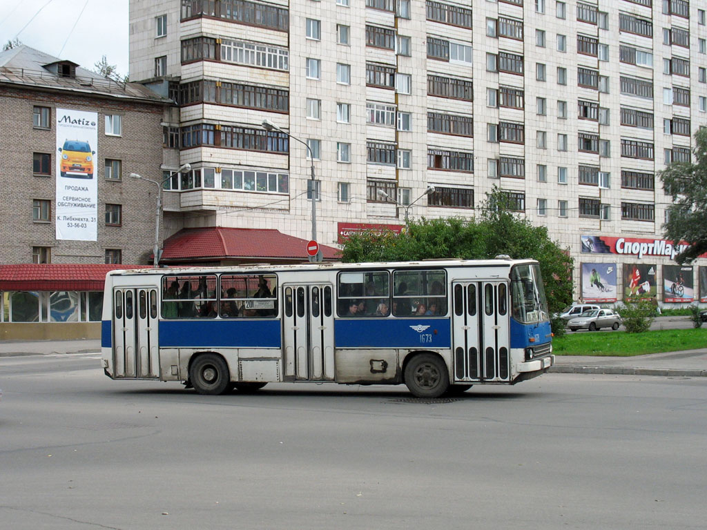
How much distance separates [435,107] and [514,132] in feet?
26.3

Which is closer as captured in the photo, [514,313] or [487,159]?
[514,313]

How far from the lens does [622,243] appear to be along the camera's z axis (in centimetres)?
7338

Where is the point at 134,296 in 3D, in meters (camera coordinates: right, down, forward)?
(-4.78, 0.68, 19.84)

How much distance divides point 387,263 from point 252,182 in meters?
34.0

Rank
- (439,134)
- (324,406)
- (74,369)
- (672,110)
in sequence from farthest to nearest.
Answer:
(672,110), (439,134), (74,369), (324,406)

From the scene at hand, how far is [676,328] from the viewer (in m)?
48.6

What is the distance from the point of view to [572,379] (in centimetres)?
2153

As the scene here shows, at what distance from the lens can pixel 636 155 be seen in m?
74.2

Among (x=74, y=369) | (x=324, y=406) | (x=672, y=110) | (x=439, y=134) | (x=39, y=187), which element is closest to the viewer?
(x=324, y=406)

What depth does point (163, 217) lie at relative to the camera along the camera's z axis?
51500mm

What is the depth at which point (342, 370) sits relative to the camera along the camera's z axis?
59.4 feet

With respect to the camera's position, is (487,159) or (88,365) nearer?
(88,365)

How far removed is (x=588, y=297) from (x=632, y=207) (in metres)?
9.28

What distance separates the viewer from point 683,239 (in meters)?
49.0

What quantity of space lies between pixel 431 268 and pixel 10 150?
35.0m

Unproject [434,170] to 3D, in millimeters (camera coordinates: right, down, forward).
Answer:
(5391, -6309, 60531)

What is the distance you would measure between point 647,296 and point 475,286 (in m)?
24.9

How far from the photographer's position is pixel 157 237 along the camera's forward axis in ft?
147

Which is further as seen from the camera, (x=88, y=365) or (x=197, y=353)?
(x=88, y=365)

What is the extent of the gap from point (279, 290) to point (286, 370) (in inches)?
64.0

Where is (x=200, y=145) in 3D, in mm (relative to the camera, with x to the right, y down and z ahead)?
(-8321, -6518, 49562)

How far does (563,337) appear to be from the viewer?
1400 inches
